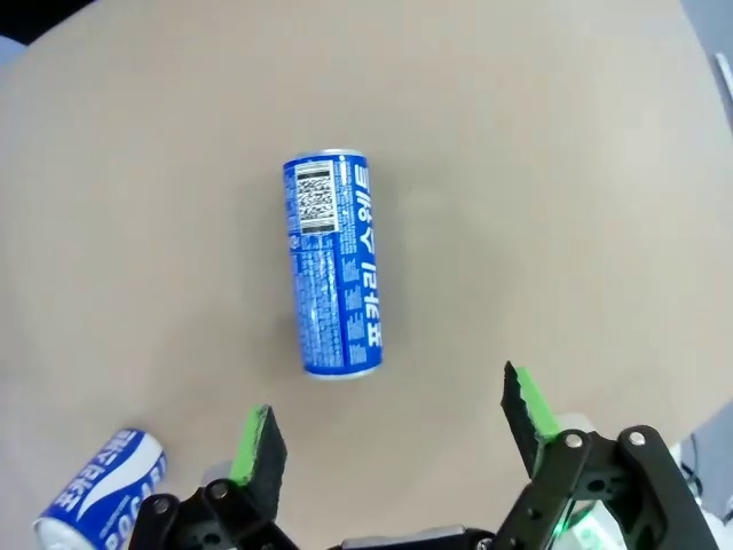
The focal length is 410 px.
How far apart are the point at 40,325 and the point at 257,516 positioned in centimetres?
30.5

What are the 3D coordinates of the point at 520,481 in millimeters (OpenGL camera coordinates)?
(131, -168, -329)

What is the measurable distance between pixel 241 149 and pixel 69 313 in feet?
0.620

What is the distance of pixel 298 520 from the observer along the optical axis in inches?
12.17

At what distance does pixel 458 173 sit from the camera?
0.949ft

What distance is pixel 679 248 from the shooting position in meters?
0.322

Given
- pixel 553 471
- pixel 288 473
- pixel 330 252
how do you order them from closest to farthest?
pixel 553 471, pixel 330 252, pixel 288 473

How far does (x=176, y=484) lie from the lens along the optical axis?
29.4cm

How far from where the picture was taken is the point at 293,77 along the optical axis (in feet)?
0.877

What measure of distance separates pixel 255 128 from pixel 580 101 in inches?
10.30

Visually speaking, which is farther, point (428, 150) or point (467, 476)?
point (467, 476)

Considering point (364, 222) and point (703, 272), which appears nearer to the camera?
point (364, 222)

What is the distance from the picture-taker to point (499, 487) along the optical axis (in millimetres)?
327

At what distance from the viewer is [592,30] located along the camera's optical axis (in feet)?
0.939

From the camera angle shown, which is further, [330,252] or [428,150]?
[428,150]

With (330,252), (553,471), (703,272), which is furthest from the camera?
(703,272)

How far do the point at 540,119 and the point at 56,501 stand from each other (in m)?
0.428

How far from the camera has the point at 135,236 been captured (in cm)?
26.7

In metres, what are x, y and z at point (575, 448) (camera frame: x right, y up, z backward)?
(0.053, -0.040, -0.095)

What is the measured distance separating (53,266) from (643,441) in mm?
375

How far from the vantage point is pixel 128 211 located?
0.264 metres

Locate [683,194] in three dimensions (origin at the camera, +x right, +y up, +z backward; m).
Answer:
(0.300, 0.097, -0.315)

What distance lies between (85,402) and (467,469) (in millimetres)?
326
